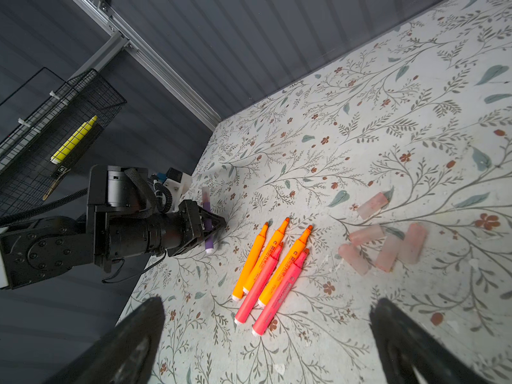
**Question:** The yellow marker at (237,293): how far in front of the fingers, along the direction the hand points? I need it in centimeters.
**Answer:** 16 cm.

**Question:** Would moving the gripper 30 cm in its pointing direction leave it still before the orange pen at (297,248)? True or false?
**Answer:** False.

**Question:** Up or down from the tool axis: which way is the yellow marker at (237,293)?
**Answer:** Down.

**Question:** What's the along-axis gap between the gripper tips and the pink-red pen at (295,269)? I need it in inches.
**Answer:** 6 in.

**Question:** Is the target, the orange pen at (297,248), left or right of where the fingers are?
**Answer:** Right.

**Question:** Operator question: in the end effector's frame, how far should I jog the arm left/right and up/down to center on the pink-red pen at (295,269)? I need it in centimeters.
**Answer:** Right 3 cm, then down 13 cm.

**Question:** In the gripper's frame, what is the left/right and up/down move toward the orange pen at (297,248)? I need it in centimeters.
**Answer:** Right 4 cm, then down 11 cm.

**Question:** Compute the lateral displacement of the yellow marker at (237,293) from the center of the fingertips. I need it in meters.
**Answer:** Left 0.05 m.

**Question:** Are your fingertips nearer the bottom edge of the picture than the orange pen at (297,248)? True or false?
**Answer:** True.

